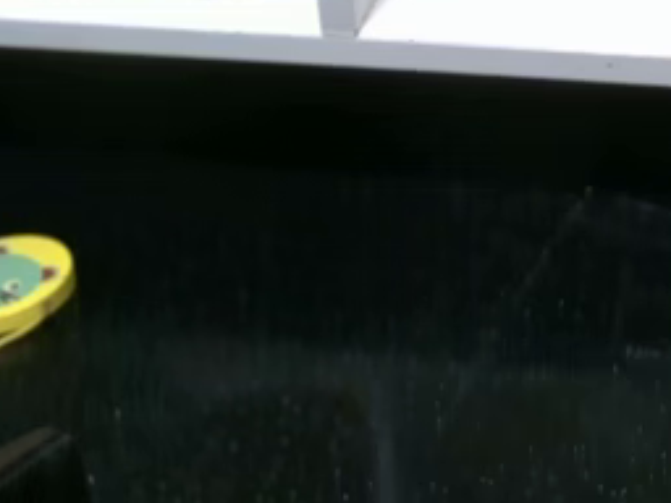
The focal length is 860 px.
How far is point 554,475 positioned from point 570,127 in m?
0.199

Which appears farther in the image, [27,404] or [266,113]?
[266,113]

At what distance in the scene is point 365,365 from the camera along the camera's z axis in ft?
1.018

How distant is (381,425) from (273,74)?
24.0 centimetres

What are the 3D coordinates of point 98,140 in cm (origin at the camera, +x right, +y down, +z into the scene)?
(-11.2, -5.5, 44.0)

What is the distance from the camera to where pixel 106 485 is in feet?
0.945

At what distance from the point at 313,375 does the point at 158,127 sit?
0.613 feet

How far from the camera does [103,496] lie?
0.285 m

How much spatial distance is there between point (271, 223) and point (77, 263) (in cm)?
7.8

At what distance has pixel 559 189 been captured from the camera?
0.372 m

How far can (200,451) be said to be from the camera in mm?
292

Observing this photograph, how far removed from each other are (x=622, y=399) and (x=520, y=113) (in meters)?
0.182

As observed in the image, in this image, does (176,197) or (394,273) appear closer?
(394,273)

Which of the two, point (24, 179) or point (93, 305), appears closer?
point (93, 305)

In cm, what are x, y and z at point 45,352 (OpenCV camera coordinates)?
(-10.1, 3.5, 33.5)

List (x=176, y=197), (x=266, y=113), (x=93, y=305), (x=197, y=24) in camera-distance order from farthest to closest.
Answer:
(x=266, y=113), (x=176, y=197), (x=93, y=305), (x=197, y=24)

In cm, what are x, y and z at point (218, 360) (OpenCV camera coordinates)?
(-3.9, 3.8, 32.2)

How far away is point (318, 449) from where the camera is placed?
0.939 ft

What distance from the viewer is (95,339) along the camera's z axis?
0.338m

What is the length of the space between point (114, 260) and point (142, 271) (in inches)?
0.61

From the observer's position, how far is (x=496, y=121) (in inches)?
16.49

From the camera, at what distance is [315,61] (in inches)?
12.58

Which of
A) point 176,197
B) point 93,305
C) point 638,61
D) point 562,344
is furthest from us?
point 176,197
